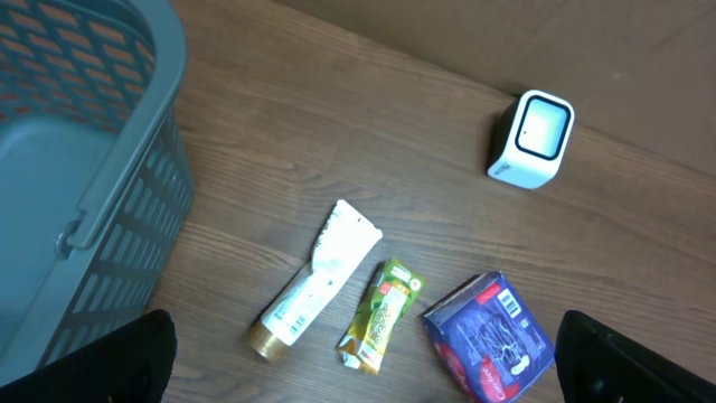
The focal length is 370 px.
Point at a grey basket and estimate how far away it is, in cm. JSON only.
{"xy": [97, 188], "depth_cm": 19.6}
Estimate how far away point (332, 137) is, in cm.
53.7
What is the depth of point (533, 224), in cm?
56.6
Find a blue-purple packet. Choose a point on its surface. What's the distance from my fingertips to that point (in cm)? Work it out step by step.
Where the fingertips would meet: at (356, 331), depth ~ 9.5 cm
Blue-purple packet: at (490, 341), depth ~ 44.2 cm
Ahead = object depth - fingertip depth = 44.2 - 9.5 = 34.7 cm
Right of the fingertips ~ 16.0 cm
Down from the fingertips ~ 13.6 cm
Straight-line distance = sqrt(ahead**2 + right**2 + down**2) = sqrt(34.7**2 + 16.0**2 + 13.6**2) = 40.6 cm
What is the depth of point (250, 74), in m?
0.537
